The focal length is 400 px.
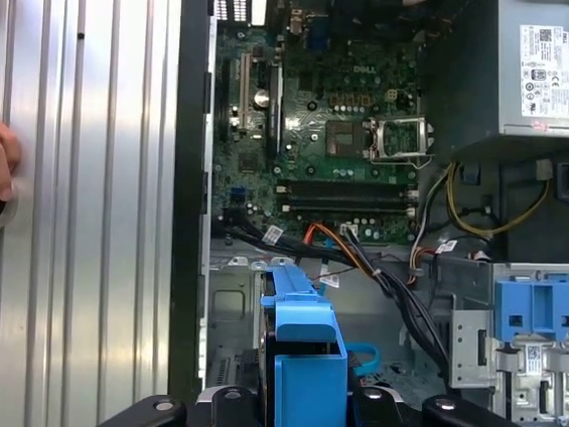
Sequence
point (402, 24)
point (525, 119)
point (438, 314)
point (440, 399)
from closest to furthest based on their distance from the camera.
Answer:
1. point (440, 399)
2. point (525, 119)
3. point (402, 24)
4. point (438, 314)

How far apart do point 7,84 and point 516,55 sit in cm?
52.8

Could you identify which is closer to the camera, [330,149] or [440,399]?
[440,399]

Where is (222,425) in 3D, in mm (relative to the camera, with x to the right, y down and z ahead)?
(-15, 51, 95)

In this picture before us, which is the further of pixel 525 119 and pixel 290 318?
pixel 525 119

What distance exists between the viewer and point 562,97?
1.102ft

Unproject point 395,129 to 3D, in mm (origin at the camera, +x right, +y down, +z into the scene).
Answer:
(129, -98, 469)

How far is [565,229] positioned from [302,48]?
1.075 feet

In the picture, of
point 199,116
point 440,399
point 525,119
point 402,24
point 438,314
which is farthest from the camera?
point 438,314

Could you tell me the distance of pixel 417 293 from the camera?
0.424 metres

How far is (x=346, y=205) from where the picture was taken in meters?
0.451

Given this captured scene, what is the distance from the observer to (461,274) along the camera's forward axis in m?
0.369

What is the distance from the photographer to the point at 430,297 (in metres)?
0.394

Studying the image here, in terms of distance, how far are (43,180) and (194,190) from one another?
26.5 centimetres

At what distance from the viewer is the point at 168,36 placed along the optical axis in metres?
0.470

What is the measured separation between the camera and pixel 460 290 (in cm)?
36.9

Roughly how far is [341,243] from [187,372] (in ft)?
0.645

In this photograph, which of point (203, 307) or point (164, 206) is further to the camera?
point (164, 206)

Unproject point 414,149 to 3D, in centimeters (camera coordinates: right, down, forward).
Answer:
(15.0, -7.4, 46.5)

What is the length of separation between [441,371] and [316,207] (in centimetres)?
19.9

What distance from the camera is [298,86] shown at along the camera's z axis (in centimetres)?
46.2

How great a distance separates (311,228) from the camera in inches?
16.63

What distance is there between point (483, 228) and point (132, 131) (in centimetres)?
43.1
